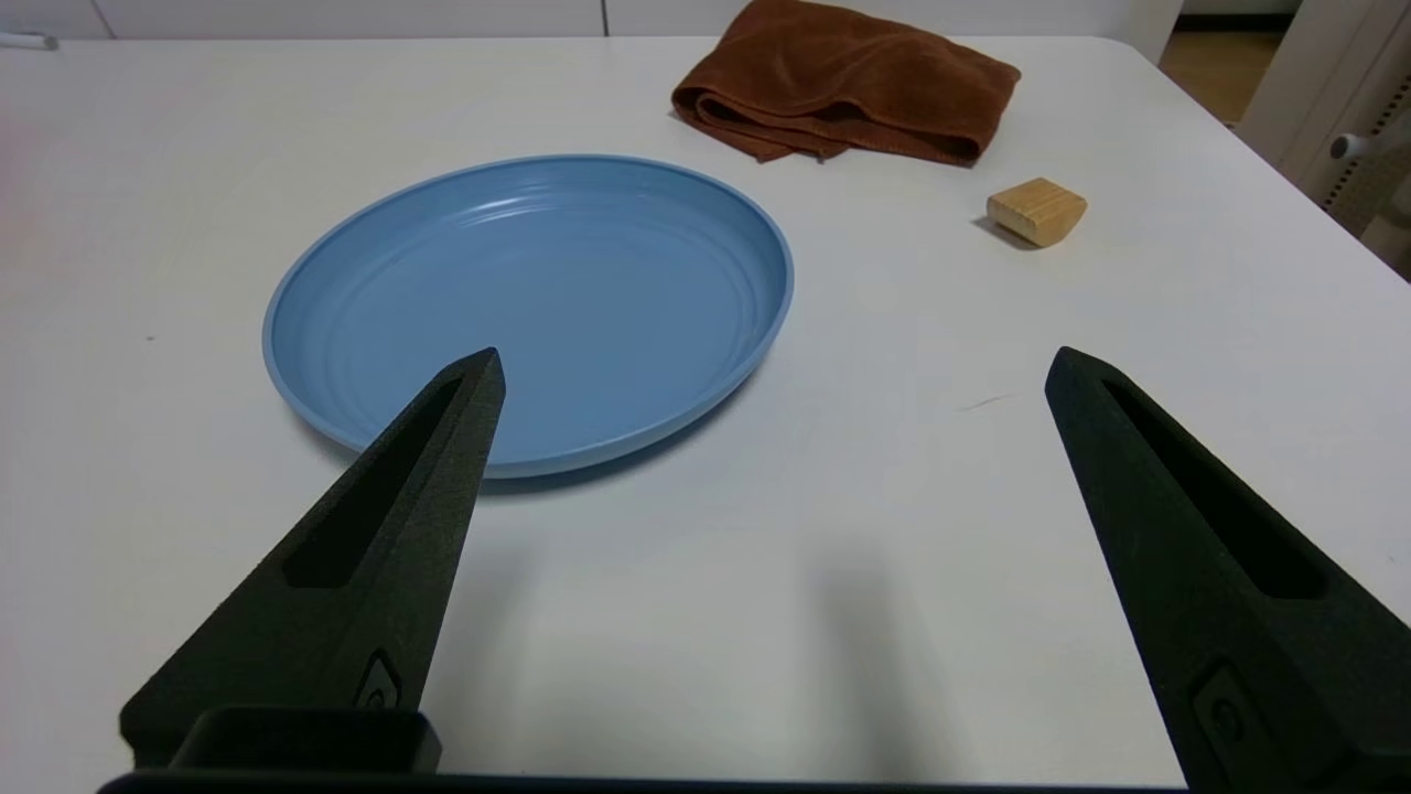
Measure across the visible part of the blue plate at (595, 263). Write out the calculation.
Physical size ≈ 19.1 cm
Edges: (266, 361), (791, 273)
Size in the image = √((791 − 266)² + (361 − 273)²) = 532 px
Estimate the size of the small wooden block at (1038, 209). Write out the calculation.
Physical size ≈ 3.5 cm
Edges: (1004, 190), (1072, 228)
Size in the image = √((1072 − 1004)² + (228 − 190)²) = 78 px
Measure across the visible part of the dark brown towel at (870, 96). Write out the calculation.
Physical size ≈ 18.5 cm
Edges: (697, 65), (998, 120)
Size in the image = √((998 − 697)² + (120 − 65)²) = 306 px
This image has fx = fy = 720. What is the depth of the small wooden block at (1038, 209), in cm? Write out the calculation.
Depth = focal length × physical size ÷ size in the image = 720 × 3.5 ÷ 78 = 32.3 cm
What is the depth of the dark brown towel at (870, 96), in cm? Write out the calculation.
Depth = focal length × physical size ÷ size in the image = 720 × 18.5 ÷ 306 = 43.5 cm
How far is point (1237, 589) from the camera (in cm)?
7.2
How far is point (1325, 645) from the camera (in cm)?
6.6
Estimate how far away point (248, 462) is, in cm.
24.7
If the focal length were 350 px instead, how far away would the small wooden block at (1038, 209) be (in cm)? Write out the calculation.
Depth = focal length × physical size ÷ size in the image = 350 × 3.5 ÷ 78 = 15.7 cm
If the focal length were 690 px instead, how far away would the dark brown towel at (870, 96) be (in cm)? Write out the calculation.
Depth = focal length × physical size ÷ size in the image = 690 × 18.5 ÷ 306 = 41.7 cm
